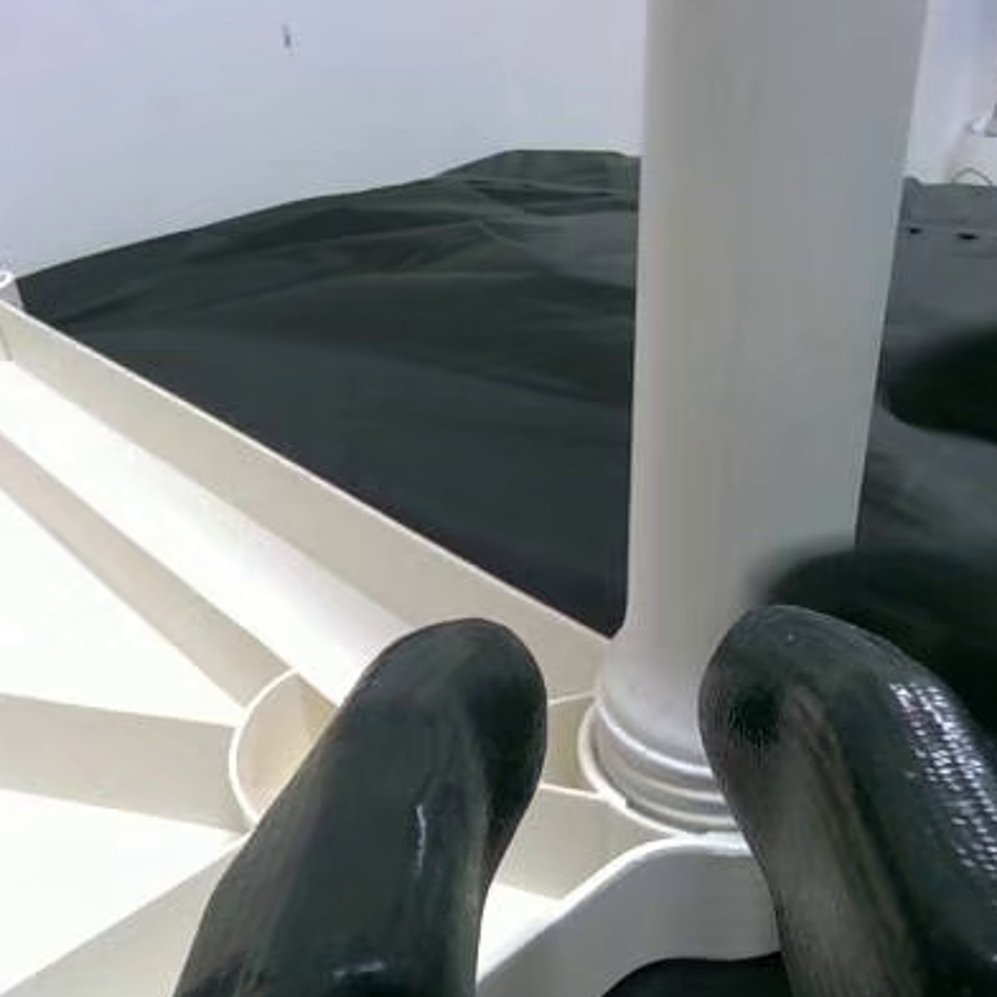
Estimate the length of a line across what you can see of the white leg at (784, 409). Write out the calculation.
True span ~ 3.1 cm
Opposite edges: (636, 397), (869, 417)
Apparent span = sqrt((869 - 636)**2 + (417 - 397)**2) = 234 px
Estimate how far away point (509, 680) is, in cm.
9.4
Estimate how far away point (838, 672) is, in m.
0.076
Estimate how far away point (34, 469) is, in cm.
32.2
